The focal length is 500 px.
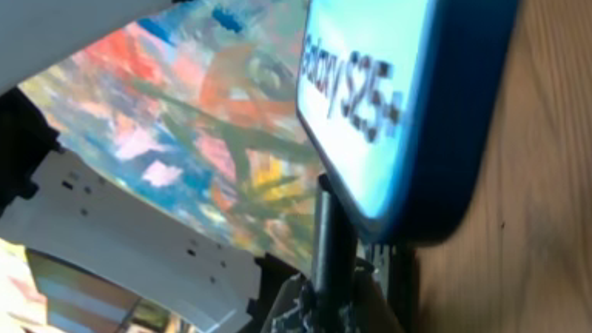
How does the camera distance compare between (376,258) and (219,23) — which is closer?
(376,258)

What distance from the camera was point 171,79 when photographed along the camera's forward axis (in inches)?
42.67

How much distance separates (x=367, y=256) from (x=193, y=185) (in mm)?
935

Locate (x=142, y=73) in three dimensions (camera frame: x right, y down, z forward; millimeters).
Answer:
(-332, -204, 1087)

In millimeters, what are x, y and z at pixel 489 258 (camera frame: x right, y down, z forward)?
(159, 75, 410)

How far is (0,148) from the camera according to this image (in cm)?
34.0

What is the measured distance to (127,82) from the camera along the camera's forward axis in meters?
1.119

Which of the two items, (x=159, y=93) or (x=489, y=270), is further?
(x=159, y=93)

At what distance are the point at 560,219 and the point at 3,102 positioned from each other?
1.299ft

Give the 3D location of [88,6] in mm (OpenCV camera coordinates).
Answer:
(-104, -80, 249)

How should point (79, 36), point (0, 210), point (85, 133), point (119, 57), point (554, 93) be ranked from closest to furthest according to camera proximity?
point (79, 36) → point (0, 210) → point (554, 93) → point (119, 57) → point (85, 133)

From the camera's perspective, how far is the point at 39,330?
313.8cm

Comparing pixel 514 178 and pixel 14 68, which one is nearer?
pixel 14 68

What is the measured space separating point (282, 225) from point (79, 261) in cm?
116.5

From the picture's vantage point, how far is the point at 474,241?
1.428 feet

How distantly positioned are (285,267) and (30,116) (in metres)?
0.242

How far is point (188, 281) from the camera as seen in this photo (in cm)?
40.2

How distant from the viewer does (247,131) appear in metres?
1.191

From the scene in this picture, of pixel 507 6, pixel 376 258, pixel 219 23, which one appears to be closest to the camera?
pixel 507 6

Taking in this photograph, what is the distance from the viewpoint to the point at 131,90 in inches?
44.74

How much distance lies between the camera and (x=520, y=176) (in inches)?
15.93

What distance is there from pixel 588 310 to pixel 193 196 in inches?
49.61

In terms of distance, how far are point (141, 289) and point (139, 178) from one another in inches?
42.58
